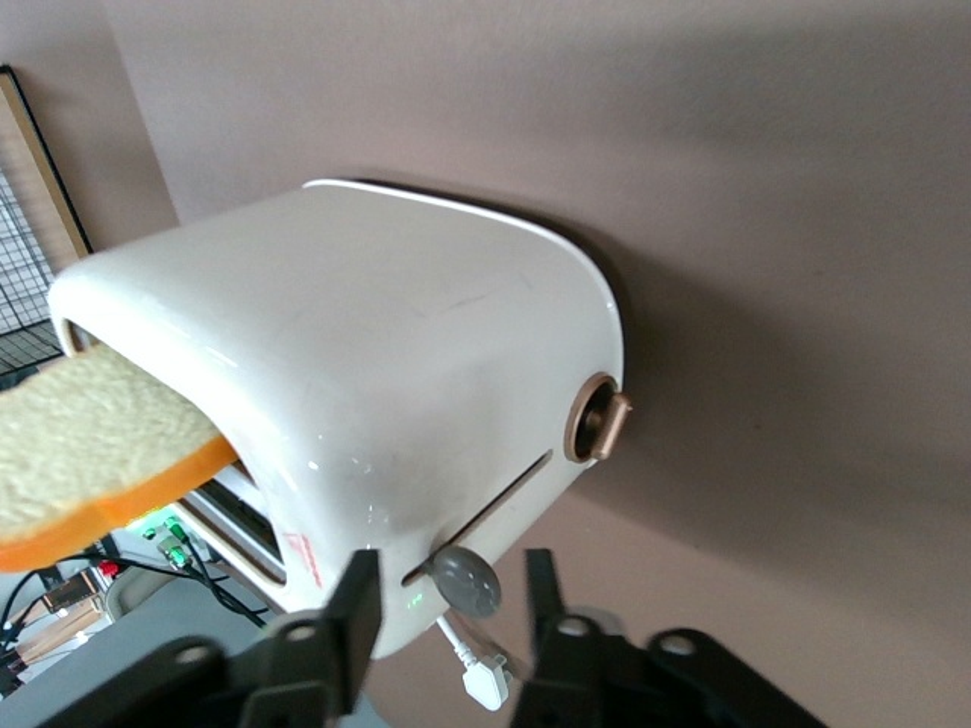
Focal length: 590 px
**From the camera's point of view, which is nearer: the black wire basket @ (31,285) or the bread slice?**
The bread slice.

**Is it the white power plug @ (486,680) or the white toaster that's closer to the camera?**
The white toaster.

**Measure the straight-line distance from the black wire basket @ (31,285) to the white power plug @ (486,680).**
72.7 cm.

